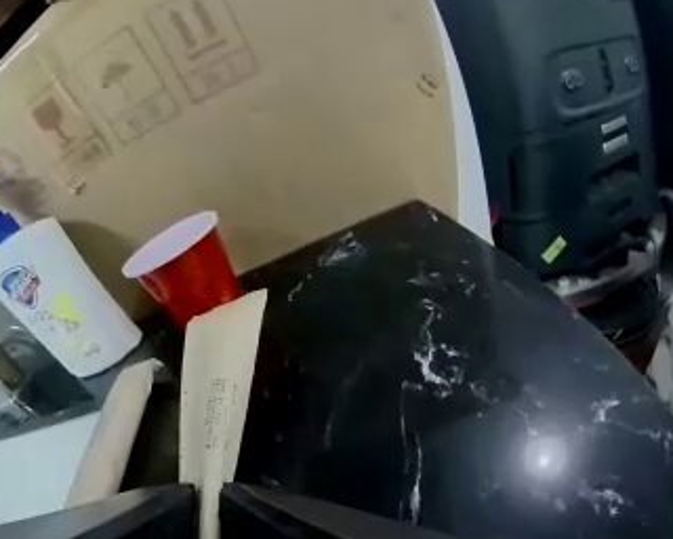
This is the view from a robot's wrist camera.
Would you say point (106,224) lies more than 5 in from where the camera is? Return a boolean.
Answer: True
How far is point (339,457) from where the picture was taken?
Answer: 5 in
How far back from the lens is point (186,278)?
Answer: 7 in
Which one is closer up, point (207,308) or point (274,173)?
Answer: Point (207,308)
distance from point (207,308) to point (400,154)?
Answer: 8 in
